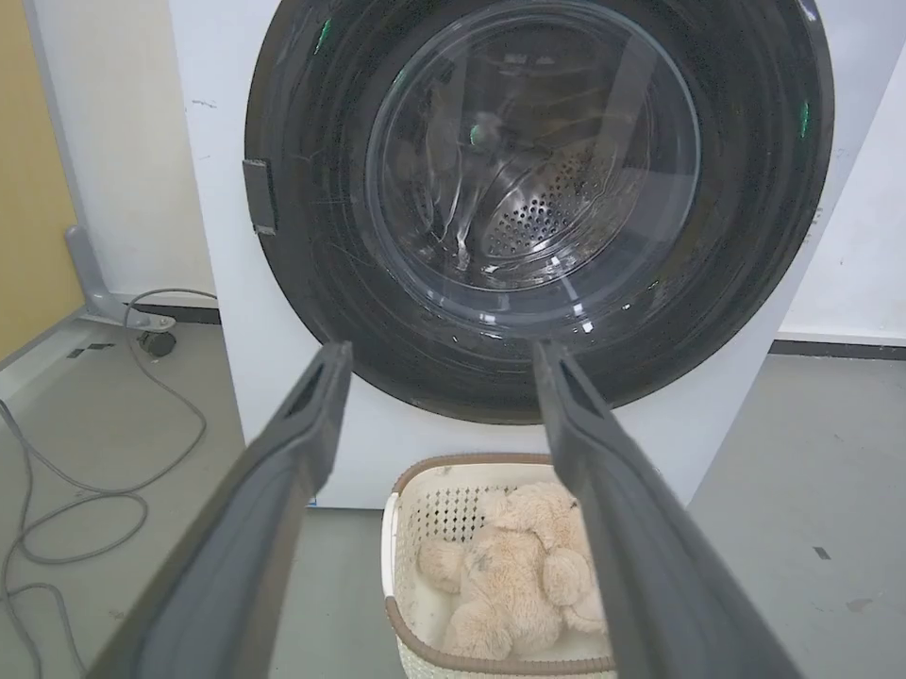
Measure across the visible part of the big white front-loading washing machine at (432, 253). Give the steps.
True span ≈ 59.3 cm
Endpoints: (209, 253), (812, 253)
Apparent span = 812 - 209 = 603 px
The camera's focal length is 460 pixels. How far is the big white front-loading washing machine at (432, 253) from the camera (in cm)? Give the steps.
Depth = focal length · true span / apparent span = 460 · 59.3 / 603 = 45.2 cm
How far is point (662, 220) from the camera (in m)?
0.460
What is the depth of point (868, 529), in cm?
69.6
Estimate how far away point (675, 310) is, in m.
0.457
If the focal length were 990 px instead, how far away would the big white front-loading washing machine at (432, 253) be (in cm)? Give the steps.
Depth = focal length · true span / apparent span = 990 · 59.3 / 603 = 97.4 cm
